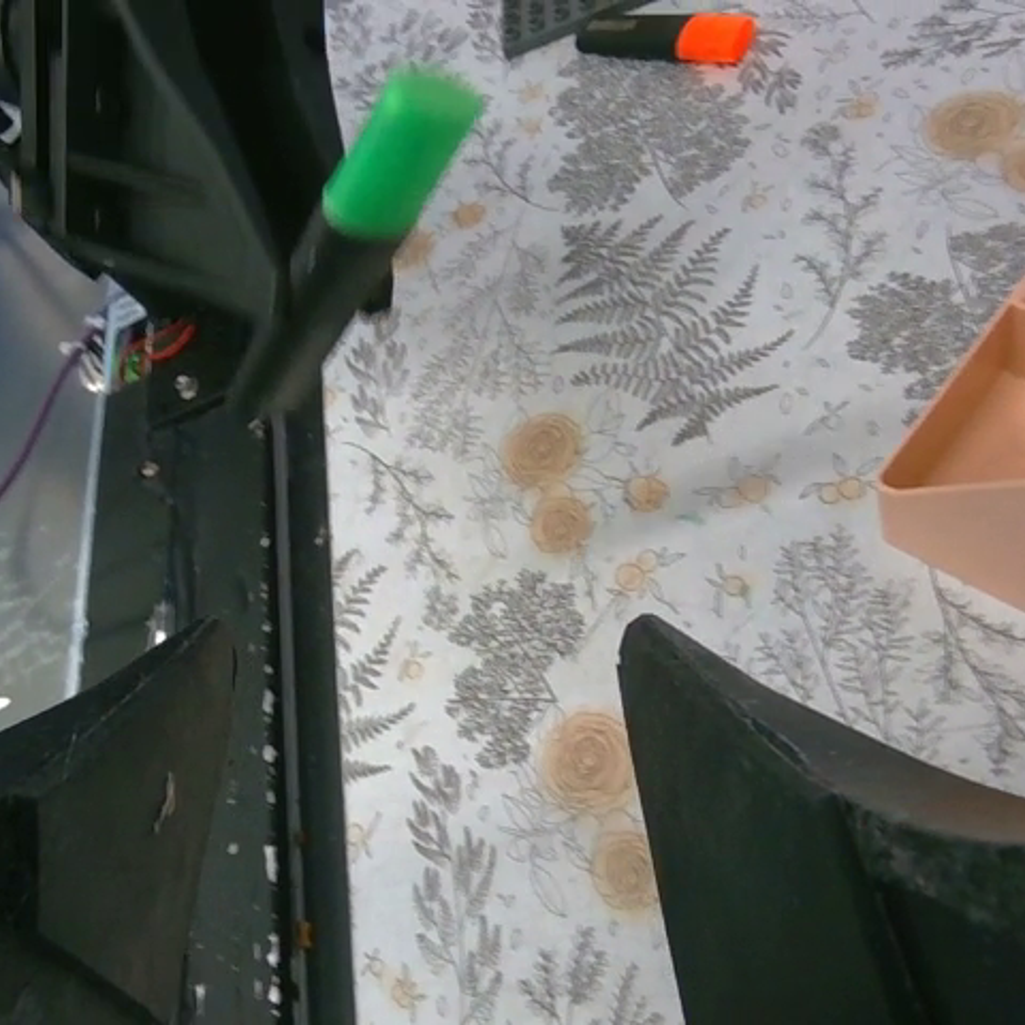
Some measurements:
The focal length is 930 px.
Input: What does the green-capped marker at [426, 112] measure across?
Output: About 0.021 metres
